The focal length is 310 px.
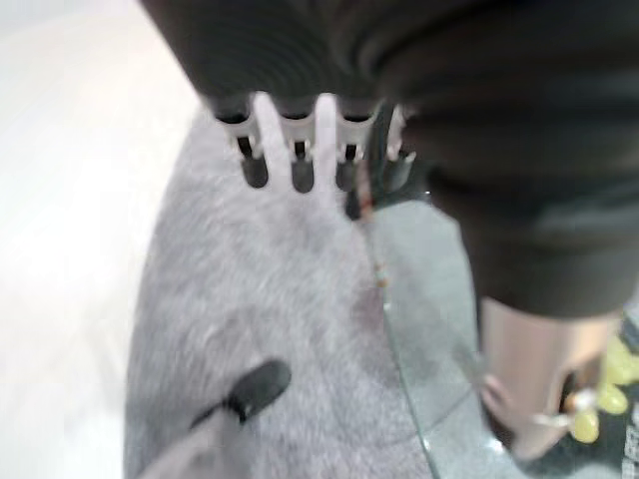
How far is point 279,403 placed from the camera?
578mm

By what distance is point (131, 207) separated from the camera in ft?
2.062

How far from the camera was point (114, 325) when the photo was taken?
0.574 metres

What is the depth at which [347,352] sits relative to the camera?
2.052 feet

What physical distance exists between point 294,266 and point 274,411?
0.278 metres

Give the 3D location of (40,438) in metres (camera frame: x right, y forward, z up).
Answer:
(-0.477, 0.514, -0.308)

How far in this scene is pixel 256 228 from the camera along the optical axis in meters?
0.659

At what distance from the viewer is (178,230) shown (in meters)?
0.634

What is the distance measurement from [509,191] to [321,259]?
62.3 cm

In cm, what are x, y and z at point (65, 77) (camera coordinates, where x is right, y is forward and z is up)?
(-56.0, 66.9, 38.6)

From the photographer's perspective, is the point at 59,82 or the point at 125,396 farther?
the point at 59,82

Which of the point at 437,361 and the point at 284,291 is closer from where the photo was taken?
the point at 437,361

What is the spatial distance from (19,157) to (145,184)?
24.3cm

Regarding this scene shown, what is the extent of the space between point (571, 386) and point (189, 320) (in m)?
0.613

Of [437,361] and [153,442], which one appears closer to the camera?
[437,361]

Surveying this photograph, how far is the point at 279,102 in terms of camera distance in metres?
0.072

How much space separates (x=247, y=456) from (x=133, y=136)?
26.63 inches

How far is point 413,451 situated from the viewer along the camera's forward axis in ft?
1.949

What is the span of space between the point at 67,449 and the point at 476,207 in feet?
2.407

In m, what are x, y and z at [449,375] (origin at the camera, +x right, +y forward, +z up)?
(0.111, 0.276, -0.107)

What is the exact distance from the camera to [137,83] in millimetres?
692

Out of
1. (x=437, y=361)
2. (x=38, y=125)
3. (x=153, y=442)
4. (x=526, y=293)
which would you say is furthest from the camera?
(x=38, y=125)

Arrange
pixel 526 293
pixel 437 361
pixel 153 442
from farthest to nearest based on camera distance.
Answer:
pixel 153 442 > pixel 437 361 > pixel 526 293
